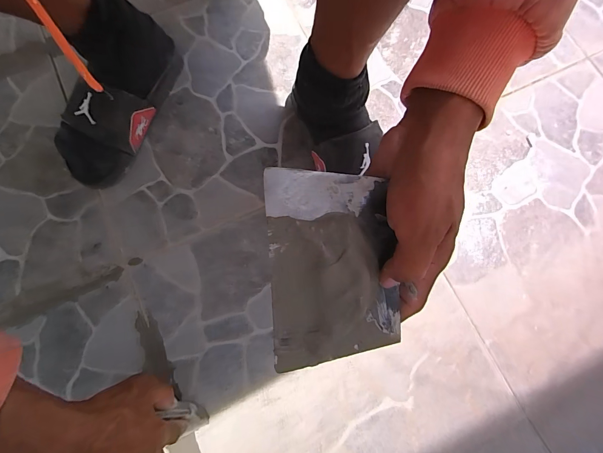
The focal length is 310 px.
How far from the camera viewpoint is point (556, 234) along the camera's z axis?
1.456 feet

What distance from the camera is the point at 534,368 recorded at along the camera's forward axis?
40.8cm

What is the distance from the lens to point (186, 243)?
44.5 cm

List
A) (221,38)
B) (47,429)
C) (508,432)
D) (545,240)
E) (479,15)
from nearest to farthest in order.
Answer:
1. (479,15)
2. (47,429)
3. (508,432)
4. (545,240)
5. (221,38)

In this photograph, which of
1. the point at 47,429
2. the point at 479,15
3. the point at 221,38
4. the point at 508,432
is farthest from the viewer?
the point at 221,38

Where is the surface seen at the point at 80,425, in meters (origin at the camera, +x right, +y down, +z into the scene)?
(-0.166, 0.149, 0.231)

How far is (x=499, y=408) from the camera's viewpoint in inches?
15.77

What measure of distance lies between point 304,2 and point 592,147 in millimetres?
516

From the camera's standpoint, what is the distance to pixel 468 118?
0.190 m

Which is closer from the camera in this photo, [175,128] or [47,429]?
[47,429]

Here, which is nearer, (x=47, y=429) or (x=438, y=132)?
(x=438, y=132)

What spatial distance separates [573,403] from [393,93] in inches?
19.44

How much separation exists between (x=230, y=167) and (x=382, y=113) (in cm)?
25.3

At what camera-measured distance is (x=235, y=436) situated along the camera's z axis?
38.9 cm

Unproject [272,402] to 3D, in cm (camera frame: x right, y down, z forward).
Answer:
(-3.8, 22.7, 39.8)

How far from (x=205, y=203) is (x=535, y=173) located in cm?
49.5

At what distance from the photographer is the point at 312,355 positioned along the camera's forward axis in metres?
0.222

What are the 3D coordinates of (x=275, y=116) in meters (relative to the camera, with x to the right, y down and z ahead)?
(-0.041, -0.175, 0.491)

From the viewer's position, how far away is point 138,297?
16.93 inches

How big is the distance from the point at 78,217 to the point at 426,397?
548mm

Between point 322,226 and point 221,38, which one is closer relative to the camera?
point 322,226

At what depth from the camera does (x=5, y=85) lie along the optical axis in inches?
19.74

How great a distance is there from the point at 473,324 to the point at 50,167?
0.658 metres
